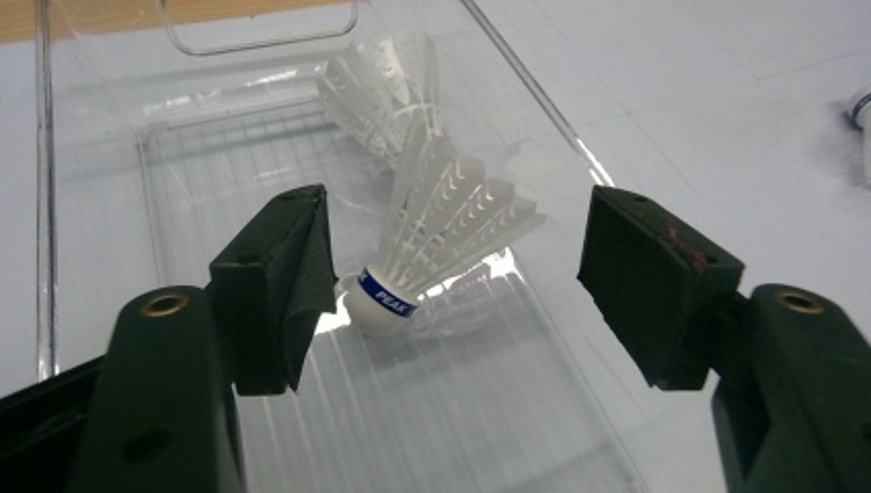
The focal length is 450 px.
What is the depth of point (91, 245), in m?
0.19
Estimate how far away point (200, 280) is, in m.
0.19
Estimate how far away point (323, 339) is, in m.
0.18
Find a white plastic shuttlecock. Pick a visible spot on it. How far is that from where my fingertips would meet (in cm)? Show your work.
Where the fingertips would meet: pixel (455, 227), depth ≈ 10.8 cm
White plastic shuttlecock: pixel (379, 81), depth ≈ 19.2 cm
Ahead = object depth - fingertip depth = 19.2 - 10.8 = 8.4 cm
Right of the fingertips ≈ -2.9 cm
Down from the fingertips ≈ -6.7 cm
Distance = sqrt(ahead^2 + right^2 + down^2) = sqrt(8.4^2 + (-2.9)^2 + (-6.7)^2) = 11.1 cm
